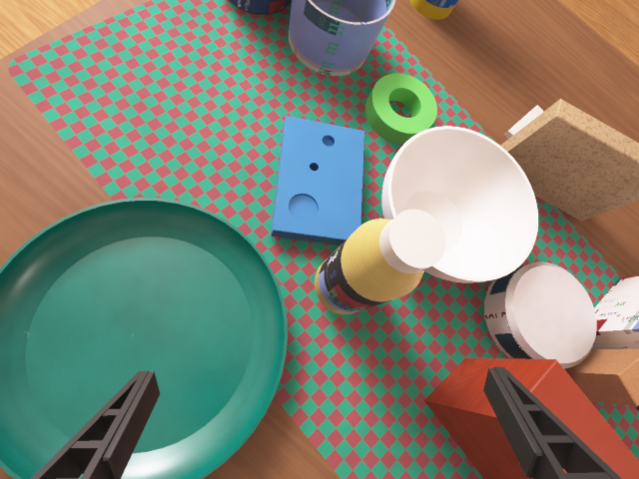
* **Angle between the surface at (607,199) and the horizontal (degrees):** 90
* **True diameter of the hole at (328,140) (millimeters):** 11
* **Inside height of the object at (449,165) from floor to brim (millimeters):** 51
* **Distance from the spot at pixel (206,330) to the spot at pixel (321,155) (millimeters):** 166
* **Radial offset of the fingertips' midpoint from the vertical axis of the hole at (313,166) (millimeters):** 159
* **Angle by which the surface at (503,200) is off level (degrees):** 63
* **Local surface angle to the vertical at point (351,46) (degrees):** 3
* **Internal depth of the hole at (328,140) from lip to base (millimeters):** 6
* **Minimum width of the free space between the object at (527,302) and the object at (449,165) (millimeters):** 13
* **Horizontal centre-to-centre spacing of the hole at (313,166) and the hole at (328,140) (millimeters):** 29
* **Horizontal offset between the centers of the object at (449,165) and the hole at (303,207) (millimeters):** 120
